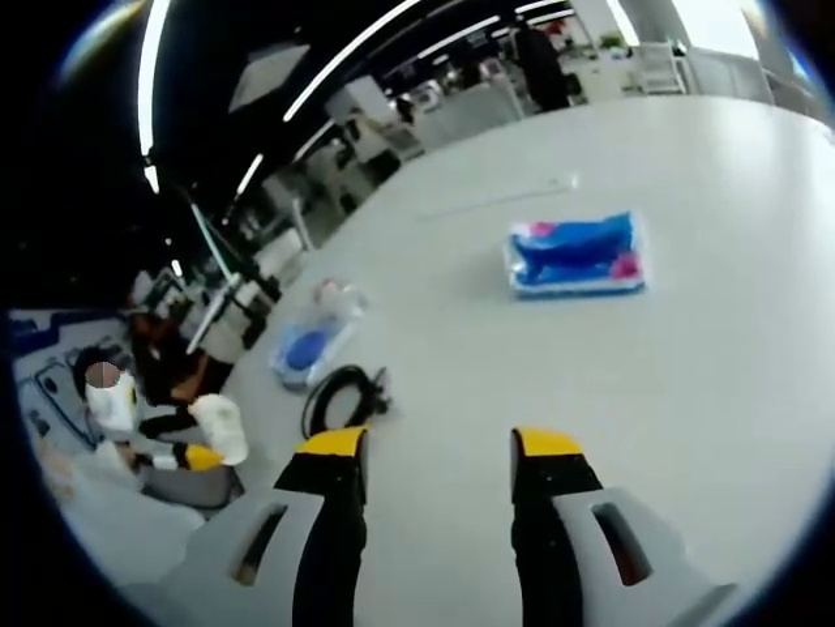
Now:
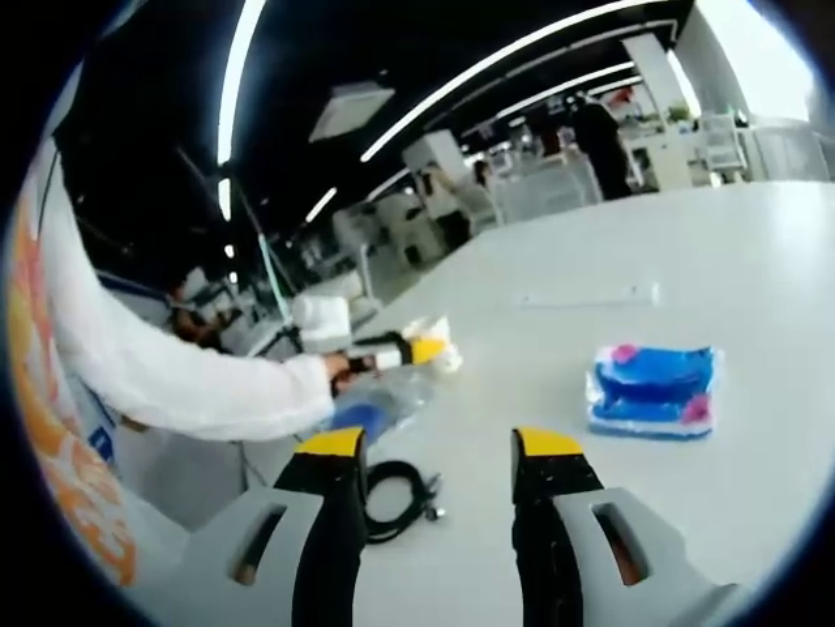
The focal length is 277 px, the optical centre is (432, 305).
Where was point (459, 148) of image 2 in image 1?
[383, 92]
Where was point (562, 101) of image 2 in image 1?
[486, 35]
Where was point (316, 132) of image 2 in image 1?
[234, 102]
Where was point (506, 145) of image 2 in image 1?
[431, 83]
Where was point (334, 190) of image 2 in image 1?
[261, 156]
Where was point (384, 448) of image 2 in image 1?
[331, 360]
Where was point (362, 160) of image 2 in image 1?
[284, 119]
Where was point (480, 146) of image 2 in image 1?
[404, 87]
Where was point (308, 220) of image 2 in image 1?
[240, 191]
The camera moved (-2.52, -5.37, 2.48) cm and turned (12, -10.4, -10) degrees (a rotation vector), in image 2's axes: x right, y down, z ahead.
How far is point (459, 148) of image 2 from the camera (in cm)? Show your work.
In image 1: (383, 92)
Lens distortion: too large to triangulate
Depth by eye ≈ 352.1 cm
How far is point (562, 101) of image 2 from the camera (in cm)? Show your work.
In image 1: (486, 35)
Lens distortion: too large to triangulate
Depth by eye ≈ 223.0 cm
